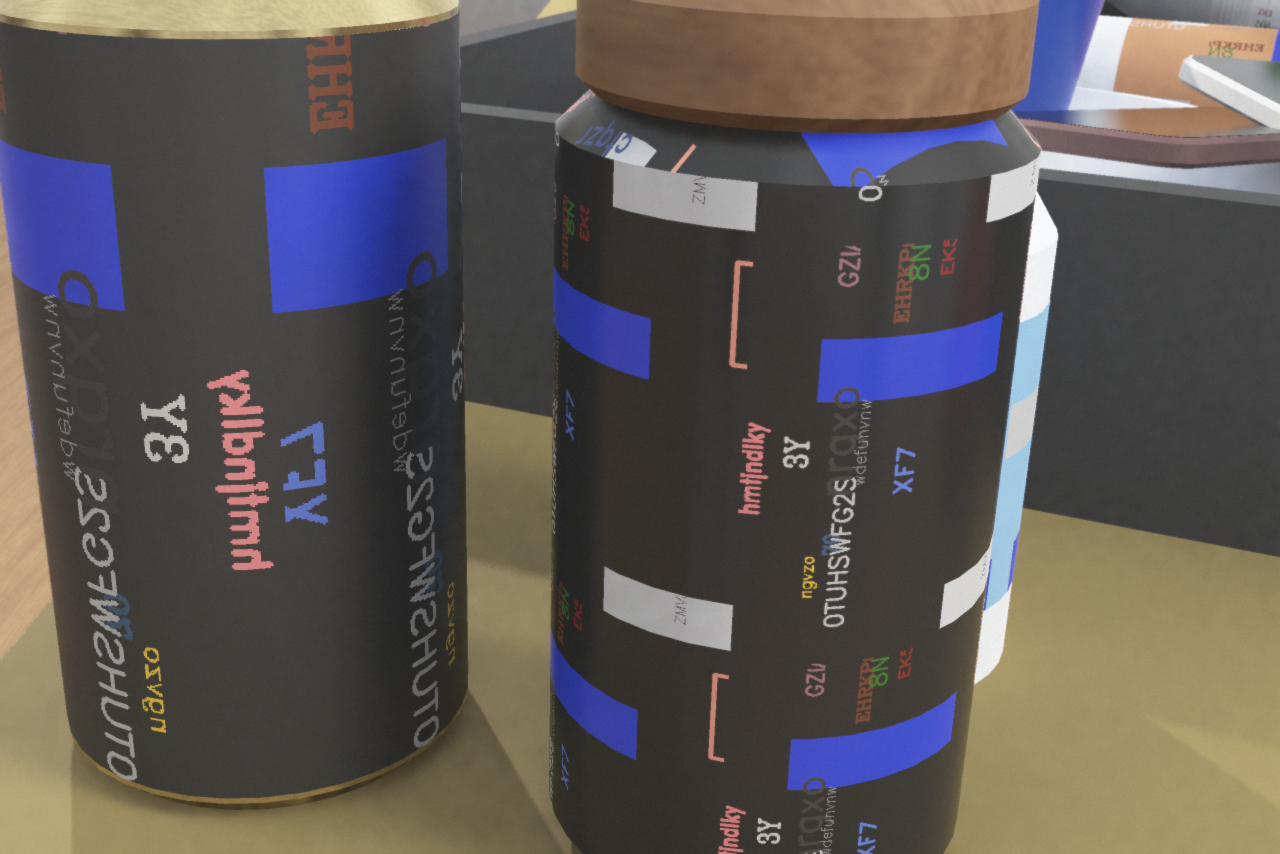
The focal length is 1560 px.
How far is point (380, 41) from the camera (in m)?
0.204
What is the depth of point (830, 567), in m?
0.191
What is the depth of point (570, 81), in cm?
55.0
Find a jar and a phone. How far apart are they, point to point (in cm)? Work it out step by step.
Jar: pixel (780, 415), depth ≈ 18.4 cm
Phone: pixel (1156, 136), depth ≈ 40.9 cm
Gap across the image ≈ 14.1 cm
Depth gap = 40.9 - 18.4 = 22.5 cm
Straight-line distance = sqrt(gap across the image^2 + depth gap^2) = sqrt(14.1^2 + 22.5^2) = 26.6 cm
